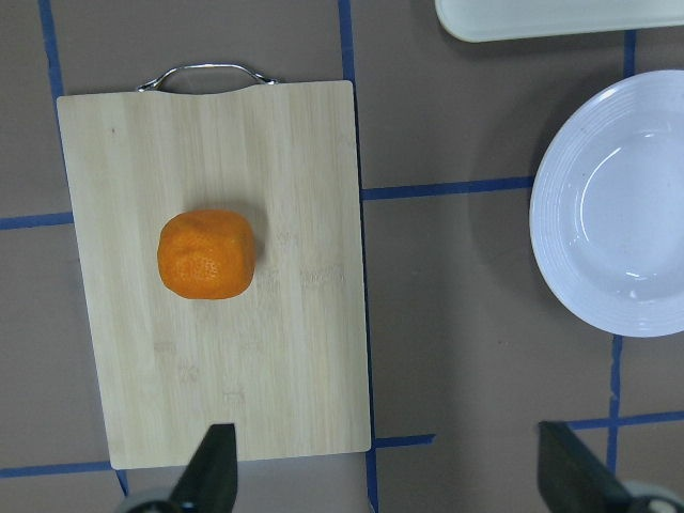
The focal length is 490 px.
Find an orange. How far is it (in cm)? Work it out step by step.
Position in the image: (205, 253)
Endpoints: (157, 254), (254, 254)
Size in the image = 254 - 157 = 97 px
Real size ≈ 7.1 cm
Depth = focal length × real size / size in the image = 490 × 7.1 / 97 = 35.9 cm
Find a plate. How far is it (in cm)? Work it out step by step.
Position in the image: (606, 208)
Endpoints: (607, 89), (607, 330)
Size in the image = 330 - 89 = 241 px
Real size ≈ 21.0 cm
Depth = focal length × real size / size in the image = 490 × 21.0 / 241 = 42.7 cm
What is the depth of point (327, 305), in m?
0.436
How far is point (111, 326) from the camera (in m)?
0.423
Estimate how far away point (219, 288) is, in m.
0.365
